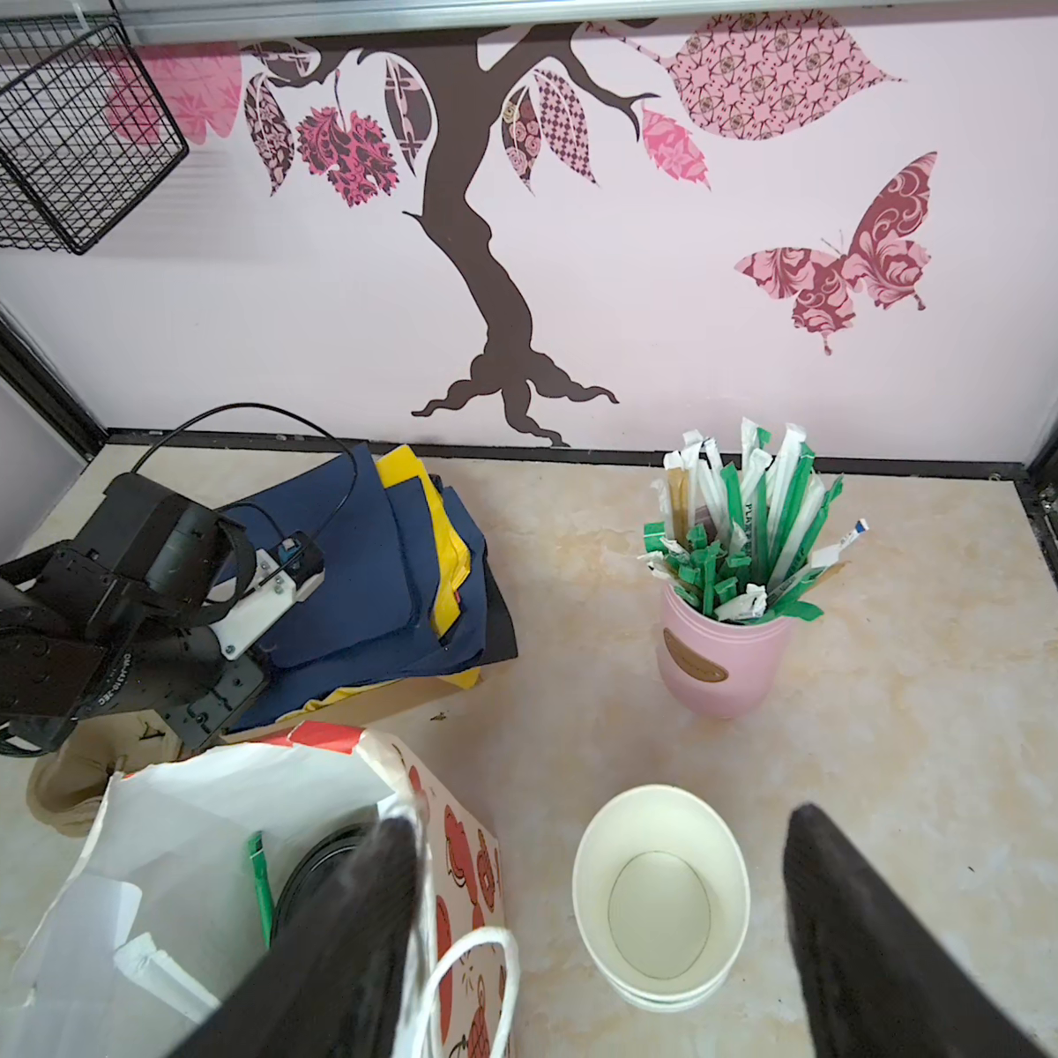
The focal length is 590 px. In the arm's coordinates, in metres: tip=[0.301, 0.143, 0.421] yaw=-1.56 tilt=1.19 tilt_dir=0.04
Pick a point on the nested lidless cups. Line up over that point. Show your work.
Nested lidless cups: pixel (661, 895)
Going straight down, the gripper lands at: (633, 981)
Gap right in the image ≈ 0.017 m
Gap up in the image ≈ 0.046 m
Image right, in the arm's axes = (cos(yaw), sin(yaw)) = (cos(-1.56), sin(-1.56)) = (0.011, -1.000)
Image up, in the arm's axes = (-sin(yaw), cos(yaw)) = (1.000, 0.011)
Move = gap right · image right + gap up · image up = 0.017 · (0.011, -1.000) + 0.046 · (1.000, 0.011) = (0.046, -0.016) m
Target = tip + move = (0.301, 0.143) + (0.046, -0.016) = (0.347, 0.127) m
Length of the move = √(0.046² + (-0.016)²) = 0.049 m
Lined up to begin with (within 0.02 m)? 0.049 ≥ 0.02, so no
